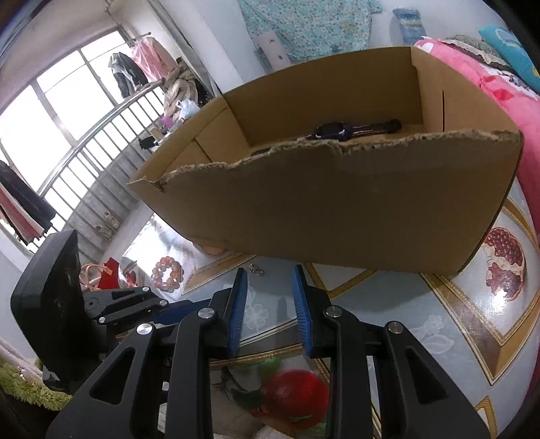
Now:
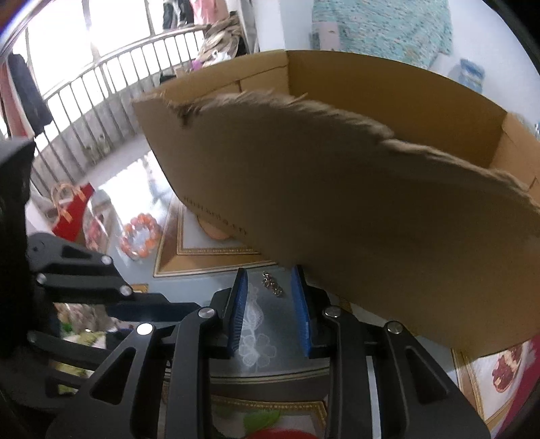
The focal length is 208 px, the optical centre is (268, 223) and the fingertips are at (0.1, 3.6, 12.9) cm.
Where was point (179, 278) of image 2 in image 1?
[198, 288]
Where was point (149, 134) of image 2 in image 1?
[148, 202]
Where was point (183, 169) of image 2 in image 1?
[182, 218]
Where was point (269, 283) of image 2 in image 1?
[253, 269]
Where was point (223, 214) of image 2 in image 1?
[219, 237]
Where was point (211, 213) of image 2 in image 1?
[211, 239]
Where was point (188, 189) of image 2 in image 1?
[191, 230]
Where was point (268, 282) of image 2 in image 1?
[253, 269]
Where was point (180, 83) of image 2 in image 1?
[152, 162]
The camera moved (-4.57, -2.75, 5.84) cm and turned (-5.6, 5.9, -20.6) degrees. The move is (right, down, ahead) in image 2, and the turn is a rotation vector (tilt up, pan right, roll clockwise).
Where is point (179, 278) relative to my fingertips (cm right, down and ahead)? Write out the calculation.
Match in image 1: (198, 288)
Lens distortion: small
Without the rotation = (198, 288) rotated by (5.6, -5.9, 20.6) degrees = (160, 236)
Disparity in y = 236 − 278 = -42 px
Pixels from centre = 236 − 223 = 13 px
Depth = (focal length × move down − pixels from centre × move ahead) ÷ disparity = (208 × (-2.75) − 13 × 5.84) ÷ (-42) = (-572 − 75.92) ÷ (-42) = -647.92 ÷ (-42) = 15.4 cm
Right of the camera ≈ -7.3 cm
Down from the camera ≈ 4.5 cm
Offset = (right, down, depth) − fingertips = (-7.3, 4.5, 15.4) − (0.1, 3.6, 12.9) = (-7.4, 0.9, 2.5) cm
Between the fingers? no
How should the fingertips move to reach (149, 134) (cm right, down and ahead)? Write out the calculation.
Match in image 1: (148, 202)
Lens distortion: too large to triangulate
Estimated depth ≈ 12.4 cm
Right of the camera ≈ -8.7 cm
Down from the camera ≈ -6.5 cm
Offset = (right, down, depth) − fingertips = (-8.7, -6.5, 12.4) − (0.1, 3.6, 12.9) = (-8.8, -10.1, -0.5) cm
Between the fingers? no
